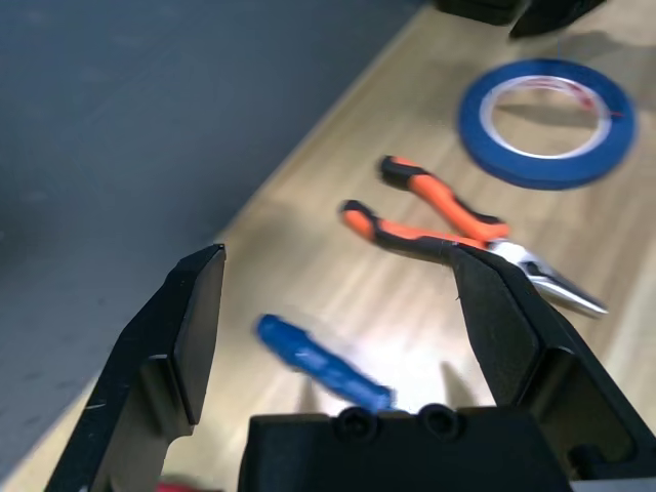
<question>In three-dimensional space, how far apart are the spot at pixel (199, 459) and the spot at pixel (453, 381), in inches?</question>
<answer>About 5.9 inches</answer>
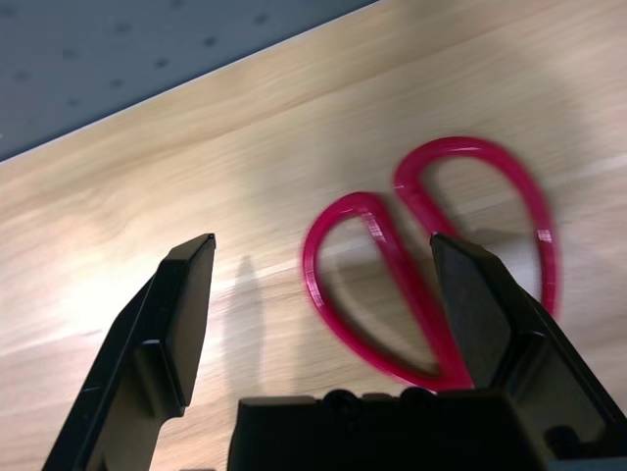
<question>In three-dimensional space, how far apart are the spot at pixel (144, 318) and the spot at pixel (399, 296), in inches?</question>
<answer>About 3.6 inches</answer>
